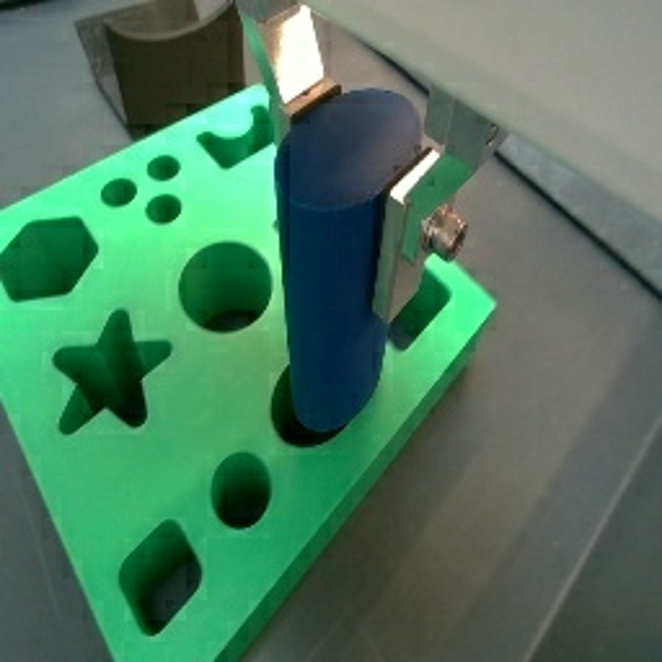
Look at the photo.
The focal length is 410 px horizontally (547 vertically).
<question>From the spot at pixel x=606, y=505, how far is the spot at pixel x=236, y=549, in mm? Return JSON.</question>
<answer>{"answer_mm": 224}</answer>
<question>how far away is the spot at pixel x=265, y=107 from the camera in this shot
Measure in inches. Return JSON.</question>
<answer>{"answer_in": 12.5}</answer>
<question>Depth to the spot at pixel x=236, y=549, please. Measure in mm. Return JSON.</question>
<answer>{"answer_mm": 167}</answer>
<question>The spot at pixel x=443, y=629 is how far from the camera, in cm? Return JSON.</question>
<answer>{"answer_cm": 20.6}</answer>
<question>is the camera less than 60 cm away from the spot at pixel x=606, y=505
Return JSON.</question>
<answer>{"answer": true}</answer>
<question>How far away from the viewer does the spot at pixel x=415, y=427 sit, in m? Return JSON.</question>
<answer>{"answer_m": 0.244}</answer>
